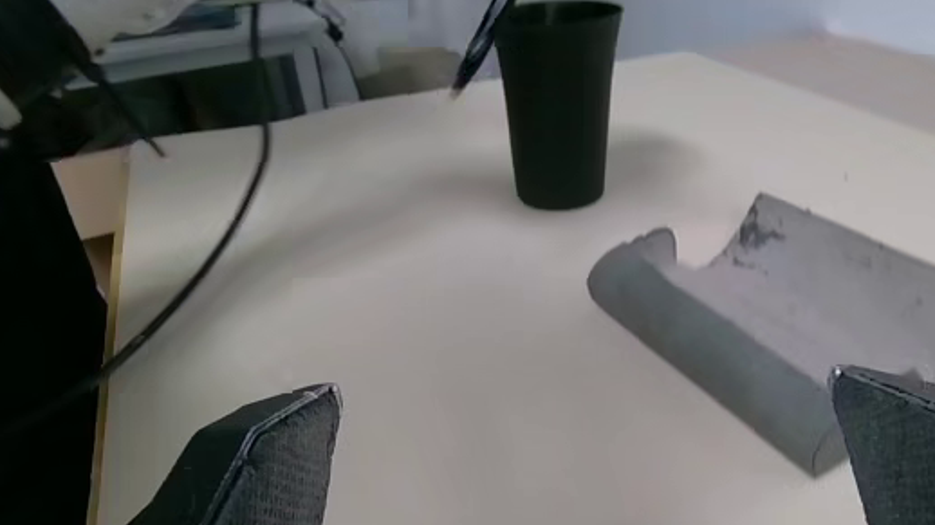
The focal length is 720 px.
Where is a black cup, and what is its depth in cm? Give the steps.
Location: (573, 112)
Opposite edges: (505, 99), (610, 109)
Span in pixels = sqrt((610 - 505)**2 + (109 - 99)**2) = 105 px
Actual span ~ 6.4 cm
Distance from the camera = focal length * actual span / span in pixels = 720 * 6.4 / 105 = 43.9 cm
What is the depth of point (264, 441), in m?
0.076
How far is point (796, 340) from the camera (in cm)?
33.0
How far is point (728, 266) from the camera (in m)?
0.386
